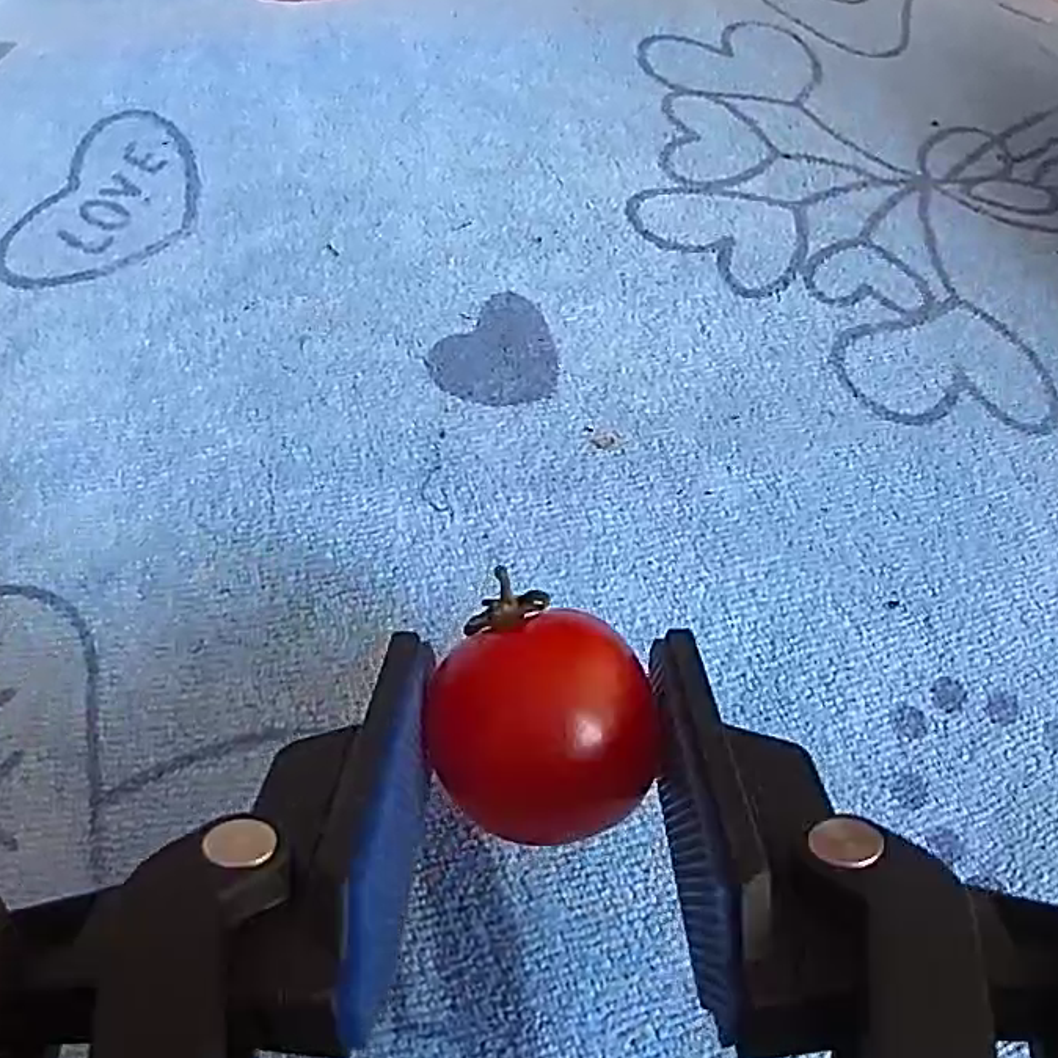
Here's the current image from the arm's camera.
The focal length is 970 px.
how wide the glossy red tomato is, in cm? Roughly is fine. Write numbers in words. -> three centimetres
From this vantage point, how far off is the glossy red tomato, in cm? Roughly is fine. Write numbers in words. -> ten centimetres
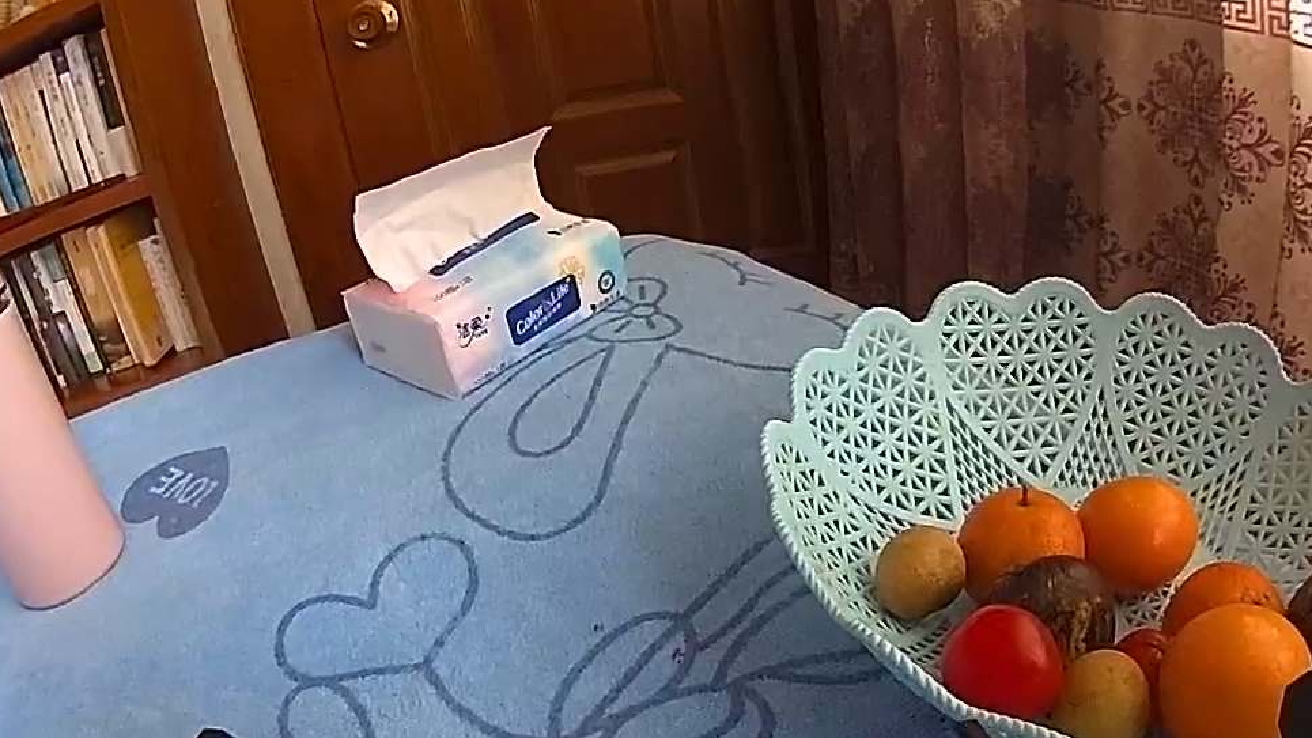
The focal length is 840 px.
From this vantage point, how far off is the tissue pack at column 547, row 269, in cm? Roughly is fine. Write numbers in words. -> forty-one centimetres
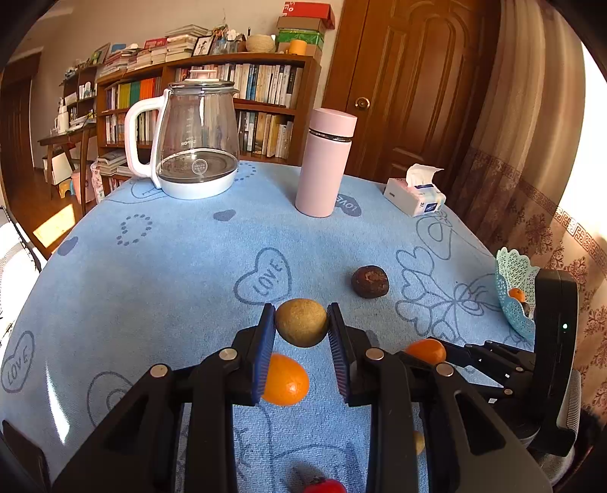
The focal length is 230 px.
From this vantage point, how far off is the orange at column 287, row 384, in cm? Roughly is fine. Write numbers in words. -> thirteen centimetres
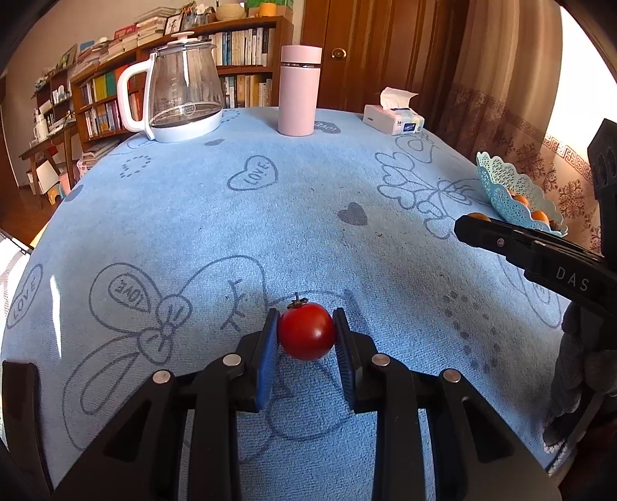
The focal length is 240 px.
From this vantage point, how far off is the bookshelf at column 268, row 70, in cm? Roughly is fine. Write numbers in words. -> eighty-one centimetres
